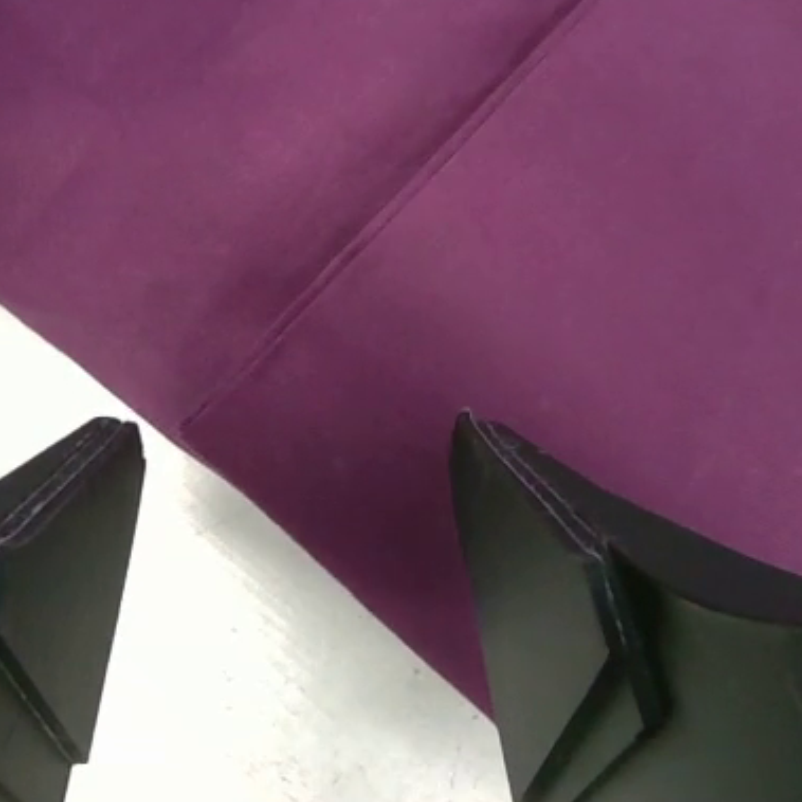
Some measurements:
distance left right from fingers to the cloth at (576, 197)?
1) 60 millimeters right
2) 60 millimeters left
1) 60 millimeters right
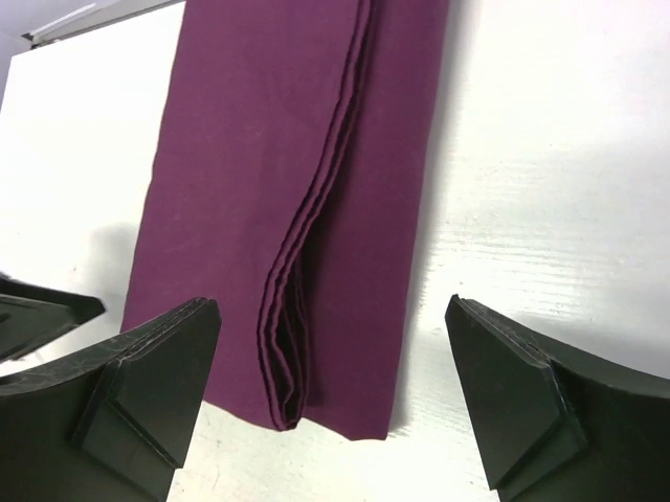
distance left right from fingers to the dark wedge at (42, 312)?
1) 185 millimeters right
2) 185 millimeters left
2) 185 millimeters left
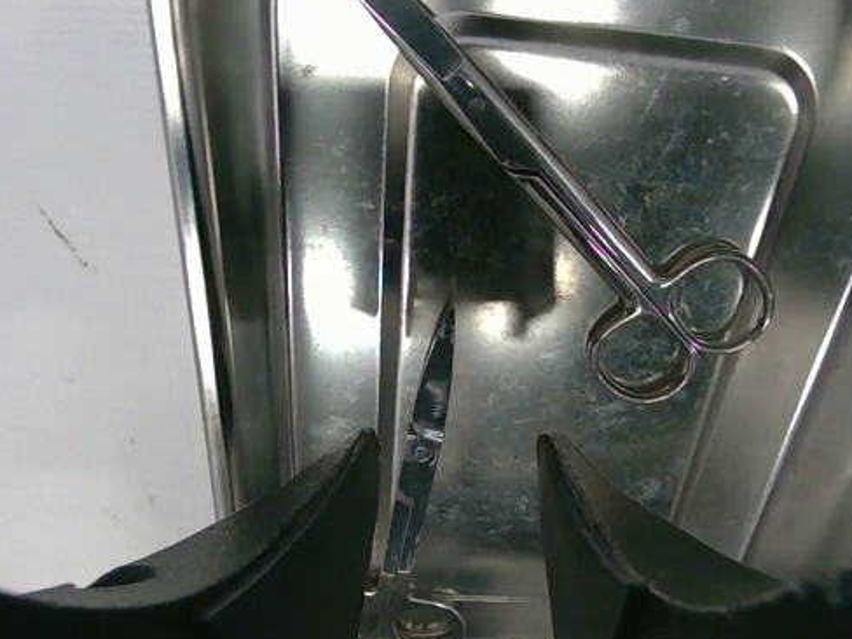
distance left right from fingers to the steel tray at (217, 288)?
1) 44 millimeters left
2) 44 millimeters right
1) 44 millimeters left
